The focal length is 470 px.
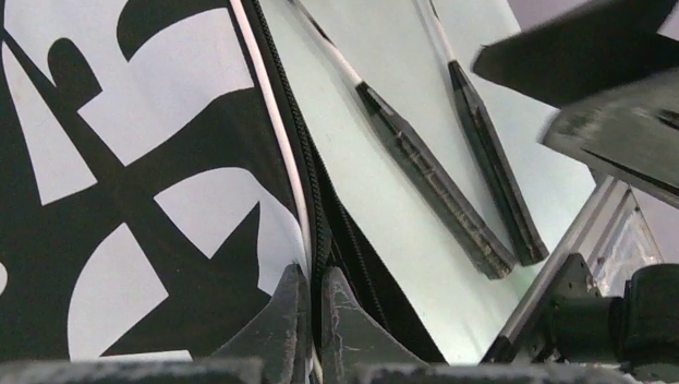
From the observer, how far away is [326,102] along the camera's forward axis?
1.188 feet

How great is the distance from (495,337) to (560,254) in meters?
0.149

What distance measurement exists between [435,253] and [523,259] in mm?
115

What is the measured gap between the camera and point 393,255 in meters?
0.368

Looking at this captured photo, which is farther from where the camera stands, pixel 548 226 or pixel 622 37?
pixel 548 226

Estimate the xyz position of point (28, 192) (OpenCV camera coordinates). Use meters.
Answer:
(-0.155, 0.000, 0.228)

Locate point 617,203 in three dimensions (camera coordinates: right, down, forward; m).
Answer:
(0.368, 0.016, 0.629)

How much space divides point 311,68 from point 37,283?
0.234 metres

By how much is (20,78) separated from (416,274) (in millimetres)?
294

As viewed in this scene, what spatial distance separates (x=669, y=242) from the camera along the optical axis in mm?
668

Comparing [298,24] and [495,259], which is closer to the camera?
[298,24]

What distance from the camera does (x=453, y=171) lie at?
43.9 cm

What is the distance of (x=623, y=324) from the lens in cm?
39.3

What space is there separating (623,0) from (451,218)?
0.217 m

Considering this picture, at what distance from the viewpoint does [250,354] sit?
0.079m

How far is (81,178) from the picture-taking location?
0.223 meters

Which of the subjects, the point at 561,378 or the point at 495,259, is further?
the point at 495,259

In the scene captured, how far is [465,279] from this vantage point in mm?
413

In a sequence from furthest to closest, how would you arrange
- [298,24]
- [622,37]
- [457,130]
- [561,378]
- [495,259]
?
[457,130], [495,259], [298,24], [622,37], [561,378]

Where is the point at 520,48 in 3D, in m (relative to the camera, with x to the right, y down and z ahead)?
(0.089, -0.071, 0.238)

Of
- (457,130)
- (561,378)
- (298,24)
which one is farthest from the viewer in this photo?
(457,130)

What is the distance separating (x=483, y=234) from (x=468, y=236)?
1.3cm

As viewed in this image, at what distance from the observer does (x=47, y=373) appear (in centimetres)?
3.3
